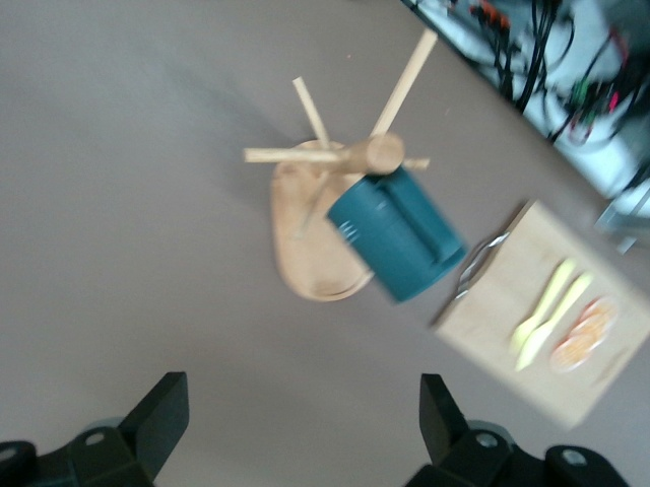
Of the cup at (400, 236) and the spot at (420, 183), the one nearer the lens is the cup at (400, 236).
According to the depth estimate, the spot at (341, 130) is 52.7 cm from the camera.
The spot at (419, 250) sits 29.3 cm from the camera.
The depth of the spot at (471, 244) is 58.9 cm.
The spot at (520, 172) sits 58.4 cm from the camera.
